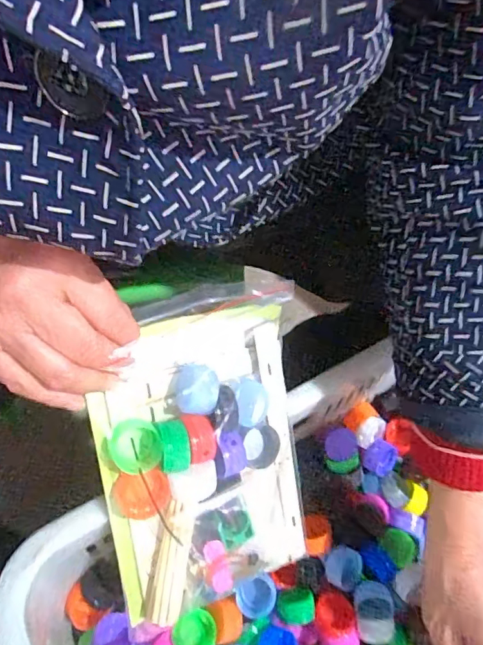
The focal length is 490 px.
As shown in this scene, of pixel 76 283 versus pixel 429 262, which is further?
pixel 429 262

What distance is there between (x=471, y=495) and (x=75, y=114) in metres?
0.326

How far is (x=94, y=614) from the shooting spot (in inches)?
14.92

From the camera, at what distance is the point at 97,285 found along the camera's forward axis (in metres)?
0.253

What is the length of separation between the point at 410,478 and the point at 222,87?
408mm

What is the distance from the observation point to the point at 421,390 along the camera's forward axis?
325mm

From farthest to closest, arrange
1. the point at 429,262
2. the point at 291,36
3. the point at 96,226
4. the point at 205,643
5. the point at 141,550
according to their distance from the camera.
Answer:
the point at 205,643
the point at 141,550
the point at 429,262
the point at 96,226
the point at 291,36

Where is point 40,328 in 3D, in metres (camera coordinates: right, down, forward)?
(-0.100, 0.003, 0.242)

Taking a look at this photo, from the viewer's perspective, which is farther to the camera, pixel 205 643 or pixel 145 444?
pixel 205 643

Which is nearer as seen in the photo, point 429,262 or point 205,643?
point 429,262

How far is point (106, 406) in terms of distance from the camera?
0.306m

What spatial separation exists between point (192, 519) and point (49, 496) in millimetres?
247

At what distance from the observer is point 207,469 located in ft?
1.063

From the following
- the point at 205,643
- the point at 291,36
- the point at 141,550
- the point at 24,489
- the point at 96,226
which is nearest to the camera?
the point at 291,36

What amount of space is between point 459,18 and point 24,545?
372 mm

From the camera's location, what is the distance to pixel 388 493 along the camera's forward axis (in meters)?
0.457

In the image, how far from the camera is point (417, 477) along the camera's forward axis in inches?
18.07

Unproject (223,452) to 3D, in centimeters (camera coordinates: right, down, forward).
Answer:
(-1.2, 8.5, 31.7)

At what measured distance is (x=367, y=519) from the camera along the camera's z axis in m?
0.443

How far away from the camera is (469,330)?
0.303 meters

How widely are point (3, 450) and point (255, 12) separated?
0.444 m

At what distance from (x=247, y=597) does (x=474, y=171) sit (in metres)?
0.361

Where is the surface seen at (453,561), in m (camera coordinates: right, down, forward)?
(0.143, 0.161, 0.327)
